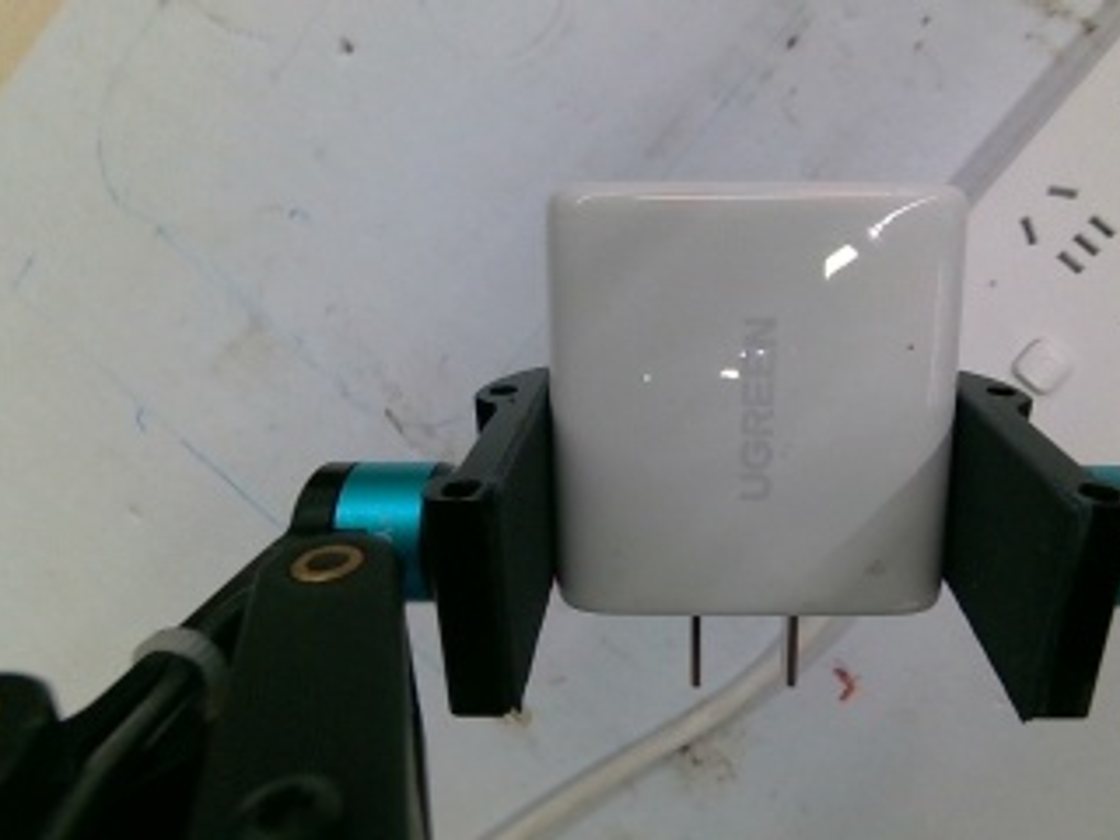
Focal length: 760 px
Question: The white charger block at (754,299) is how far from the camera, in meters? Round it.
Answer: Somewhere near 0.09 meters.

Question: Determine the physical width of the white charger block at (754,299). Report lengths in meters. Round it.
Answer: 0.05 meters wide.

